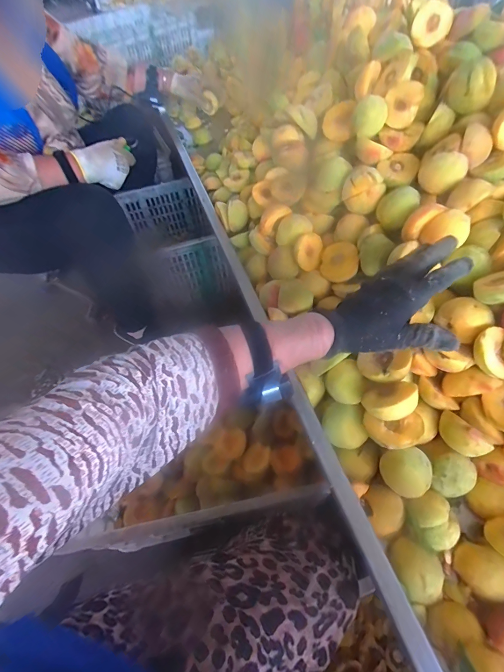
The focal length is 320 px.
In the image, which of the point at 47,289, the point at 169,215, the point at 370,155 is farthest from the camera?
the point at 169,215

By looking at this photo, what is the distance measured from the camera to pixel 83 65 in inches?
31.90

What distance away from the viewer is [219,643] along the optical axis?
1.069 ft

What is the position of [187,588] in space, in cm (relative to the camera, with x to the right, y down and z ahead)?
(-7.5, 29.2, 36.6)

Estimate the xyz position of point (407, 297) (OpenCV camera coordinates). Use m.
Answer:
(0.161, -0.040, 0.326)

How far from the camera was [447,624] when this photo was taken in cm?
31.8

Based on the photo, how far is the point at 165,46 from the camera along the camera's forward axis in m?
1.406

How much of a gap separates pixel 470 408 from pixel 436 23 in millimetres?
625

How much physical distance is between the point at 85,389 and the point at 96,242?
0.957 m

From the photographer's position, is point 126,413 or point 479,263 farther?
point 479,263

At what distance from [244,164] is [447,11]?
41.5 centimetres

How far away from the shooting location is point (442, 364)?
371 millimetres

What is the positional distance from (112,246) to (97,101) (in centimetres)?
42.6

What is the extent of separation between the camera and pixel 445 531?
0.353 meters

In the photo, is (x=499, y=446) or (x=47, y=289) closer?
(x=499, y=446)

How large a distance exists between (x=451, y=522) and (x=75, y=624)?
439 mm

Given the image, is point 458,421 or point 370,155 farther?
point 370,155

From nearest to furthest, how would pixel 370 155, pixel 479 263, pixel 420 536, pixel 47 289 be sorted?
pixel 420 536 → pixel 479 263 → pixel 370 155 → pixel 47 289

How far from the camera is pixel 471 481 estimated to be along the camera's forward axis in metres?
0.369

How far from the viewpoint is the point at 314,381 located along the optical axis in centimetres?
44.0

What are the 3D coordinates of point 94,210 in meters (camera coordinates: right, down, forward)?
(-0.447, -0.355, 0.897)

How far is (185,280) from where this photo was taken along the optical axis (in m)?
1.050

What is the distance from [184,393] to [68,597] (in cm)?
33.5
